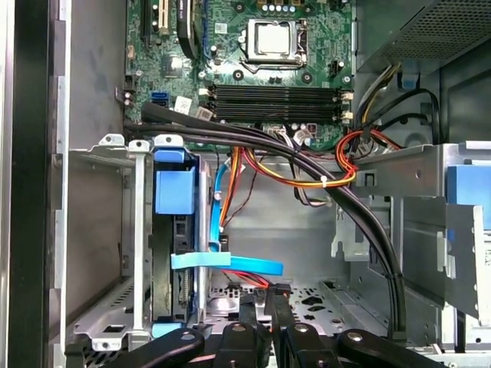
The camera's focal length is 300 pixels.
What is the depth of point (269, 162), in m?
0.346
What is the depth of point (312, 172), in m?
0.262
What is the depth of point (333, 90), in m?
0.329
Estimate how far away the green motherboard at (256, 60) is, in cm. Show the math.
Real span: about 24.5 cm
Edges: (126, 60), (350, 60)
Span in the image = 350 - 126 = 224 px
Depth = focal length * real span / span in the image = 300 * 24.5 / 224 = 32.8 cm
